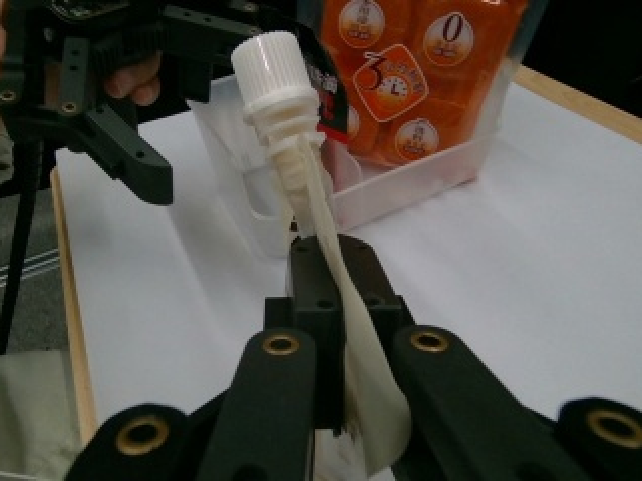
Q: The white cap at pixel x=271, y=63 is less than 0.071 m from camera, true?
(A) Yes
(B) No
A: (B) No
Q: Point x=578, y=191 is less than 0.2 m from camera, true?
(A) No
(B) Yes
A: (A) No
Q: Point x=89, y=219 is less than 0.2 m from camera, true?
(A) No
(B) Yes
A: (A) No
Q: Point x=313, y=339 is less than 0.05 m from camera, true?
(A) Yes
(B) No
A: (B) No
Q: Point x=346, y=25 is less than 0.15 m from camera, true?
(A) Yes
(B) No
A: (B) No
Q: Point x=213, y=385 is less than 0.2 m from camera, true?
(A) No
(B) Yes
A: (A) No
